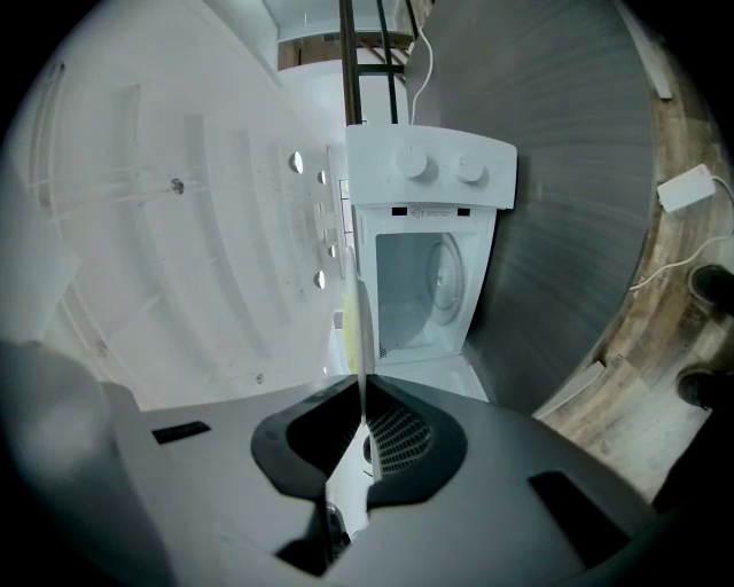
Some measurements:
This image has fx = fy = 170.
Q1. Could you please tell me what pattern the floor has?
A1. Wood-grain planks

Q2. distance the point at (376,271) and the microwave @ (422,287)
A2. 30 centimeters

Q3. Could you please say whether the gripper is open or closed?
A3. Nearly closed, with fingertips together

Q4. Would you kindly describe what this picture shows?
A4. A fisheye view from a gripper shows an open white microwave with a glass turntable on a grey surface, with a wood-look floor and a person's dark shoes off to the side.

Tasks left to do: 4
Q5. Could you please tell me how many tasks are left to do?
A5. There are 4 tasks left to do.

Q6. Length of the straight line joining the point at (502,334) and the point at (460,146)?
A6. 32 centimeters

